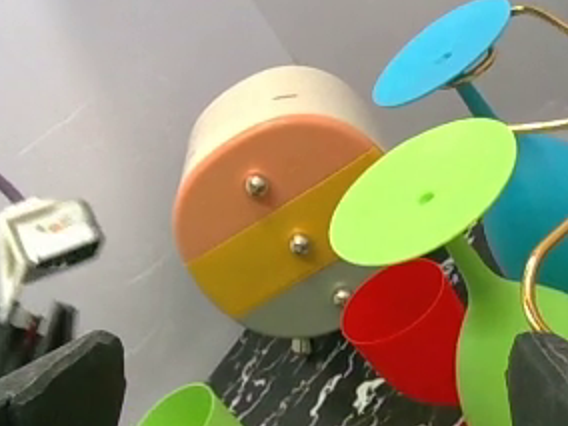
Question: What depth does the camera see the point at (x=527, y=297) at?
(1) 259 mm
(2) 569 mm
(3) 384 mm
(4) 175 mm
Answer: 1

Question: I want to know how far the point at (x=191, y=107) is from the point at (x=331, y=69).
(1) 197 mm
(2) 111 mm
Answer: 1

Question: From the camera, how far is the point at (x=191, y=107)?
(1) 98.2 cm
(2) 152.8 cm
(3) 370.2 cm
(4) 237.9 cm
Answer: 1

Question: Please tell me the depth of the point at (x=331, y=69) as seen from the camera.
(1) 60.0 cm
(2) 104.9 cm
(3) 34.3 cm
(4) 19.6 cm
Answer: 2

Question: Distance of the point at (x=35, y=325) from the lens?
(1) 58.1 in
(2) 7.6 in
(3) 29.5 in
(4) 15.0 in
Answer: 4

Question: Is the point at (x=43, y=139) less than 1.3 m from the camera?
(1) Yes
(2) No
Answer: 1

